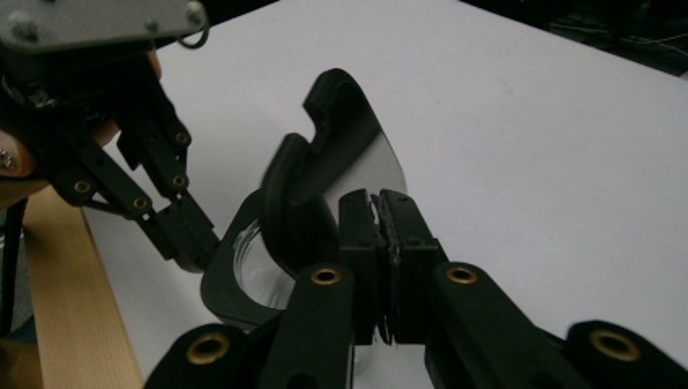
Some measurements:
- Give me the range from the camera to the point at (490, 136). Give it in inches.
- Roughly 12.3 inches
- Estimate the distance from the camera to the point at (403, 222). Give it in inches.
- Roughly 3.4 inches
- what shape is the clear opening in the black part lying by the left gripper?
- it looks round, with a curved rim.
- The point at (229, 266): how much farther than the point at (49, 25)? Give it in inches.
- Roughly 2.2 inches
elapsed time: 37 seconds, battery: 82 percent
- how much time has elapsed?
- 37 seconds
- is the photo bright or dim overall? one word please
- dim
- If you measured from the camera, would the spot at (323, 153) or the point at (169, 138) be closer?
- The spot at (323, 153)
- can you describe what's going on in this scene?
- two black robot grippers are reaching over a pale tabletop, one from the left and one from the bottom. between them is a black object with a curved, hooked piece and a clear round part. a hand is partly visible at the left edge, near some light wood.
